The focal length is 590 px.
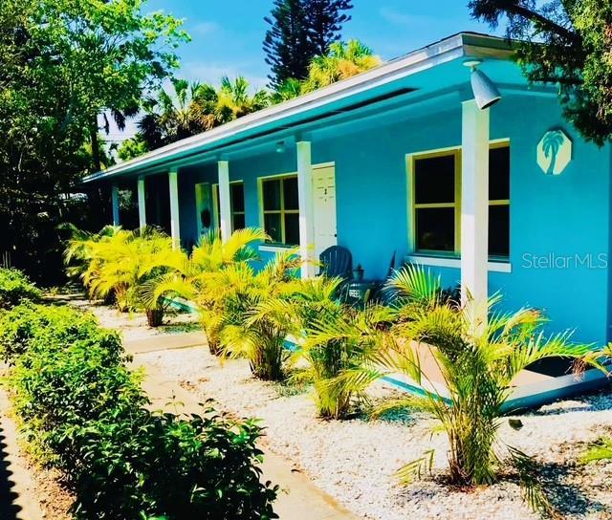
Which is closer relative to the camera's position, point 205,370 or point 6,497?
point 6,497

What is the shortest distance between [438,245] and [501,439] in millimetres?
4218

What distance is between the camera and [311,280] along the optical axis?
18.6 ft

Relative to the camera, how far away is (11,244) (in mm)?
16766

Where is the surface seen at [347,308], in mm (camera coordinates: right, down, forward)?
(368, 427, 5258)

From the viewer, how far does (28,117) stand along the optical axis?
16.6 m

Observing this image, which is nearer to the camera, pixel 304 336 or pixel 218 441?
pixel 218 441

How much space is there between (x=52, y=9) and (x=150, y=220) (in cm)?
691

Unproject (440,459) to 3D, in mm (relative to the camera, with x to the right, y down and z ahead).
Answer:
(917, 1360, 4055)

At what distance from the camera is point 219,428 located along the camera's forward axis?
2738mm

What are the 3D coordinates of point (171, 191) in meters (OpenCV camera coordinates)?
(-3.05, -1.55, 13.49)

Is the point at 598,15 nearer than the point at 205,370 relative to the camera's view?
Yes

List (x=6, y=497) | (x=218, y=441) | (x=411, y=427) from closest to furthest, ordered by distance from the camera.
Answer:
1. (x=218, y=441)
2. (x=6, y=497)
3. (x=411, y=427)

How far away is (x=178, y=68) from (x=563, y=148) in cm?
1747

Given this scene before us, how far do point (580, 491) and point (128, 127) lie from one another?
102 ft

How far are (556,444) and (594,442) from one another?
267 millimetres

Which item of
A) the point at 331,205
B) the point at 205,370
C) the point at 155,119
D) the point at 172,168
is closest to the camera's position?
the point at 205,370

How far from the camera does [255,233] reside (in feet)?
26.4

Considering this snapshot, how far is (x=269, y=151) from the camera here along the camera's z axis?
11.8m

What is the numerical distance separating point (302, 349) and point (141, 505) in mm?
2426

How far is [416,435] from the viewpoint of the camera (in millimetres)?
4508

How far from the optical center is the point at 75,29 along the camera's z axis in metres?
18.0

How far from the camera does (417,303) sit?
13.1ft
